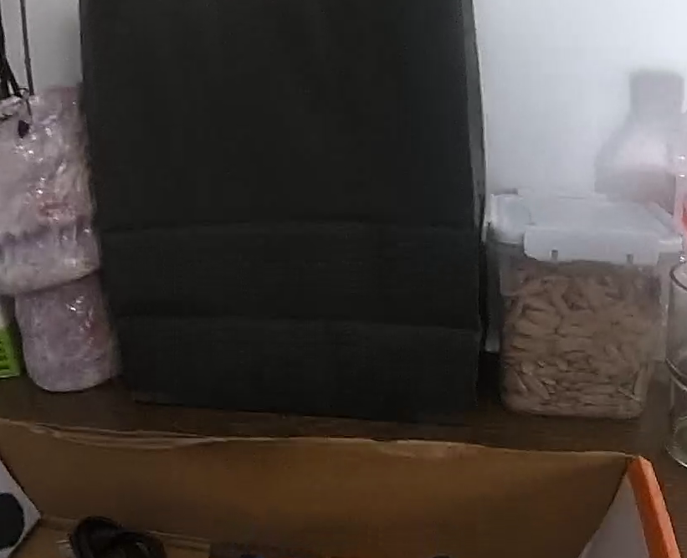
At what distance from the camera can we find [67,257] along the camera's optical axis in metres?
0.430

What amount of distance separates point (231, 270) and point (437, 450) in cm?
20.9

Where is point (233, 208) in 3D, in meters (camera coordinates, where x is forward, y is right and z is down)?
(0.387, -0.069, -0.046)

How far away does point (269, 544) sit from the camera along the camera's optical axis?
10.71 inches

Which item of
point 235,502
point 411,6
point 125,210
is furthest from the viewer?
point 125,210

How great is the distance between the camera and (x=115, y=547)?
271 mm

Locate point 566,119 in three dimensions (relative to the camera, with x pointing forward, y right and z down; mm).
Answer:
(421, 157, -122)

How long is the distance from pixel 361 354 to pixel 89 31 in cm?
28.5

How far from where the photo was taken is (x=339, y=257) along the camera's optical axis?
37.5 cm

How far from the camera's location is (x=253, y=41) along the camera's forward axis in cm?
35.4

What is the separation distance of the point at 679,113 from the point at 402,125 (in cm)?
21.0

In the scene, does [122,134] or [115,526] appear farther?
[122,134]

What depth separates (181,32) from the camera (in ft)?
1.195

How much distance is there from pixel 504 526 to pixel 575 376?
0.496 ft

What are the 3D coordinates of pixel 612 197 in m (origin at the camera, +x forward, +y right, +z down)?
(0.419, 0.192, -0.067)

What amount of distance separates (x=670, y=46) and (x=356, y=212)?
0.854 feet

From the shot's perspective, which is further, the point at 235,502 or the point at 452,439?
the point at 452,439

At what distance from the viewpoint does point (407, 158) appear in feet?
1.119

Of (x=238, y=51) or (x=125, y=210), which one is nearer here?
(x=238, y=51)

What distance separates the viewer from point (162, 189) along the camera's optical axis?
39.6 cm

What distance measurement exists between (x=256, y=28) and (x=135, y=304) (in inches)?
8.14

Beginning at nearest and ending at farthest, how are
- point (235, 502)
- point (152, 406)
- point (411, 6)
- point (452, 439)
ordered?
point (235, 502) < point (411, 6) < point (452, 439) < point (152, 406)

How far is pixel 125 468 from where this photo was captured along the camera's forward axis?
27.5 centimetres
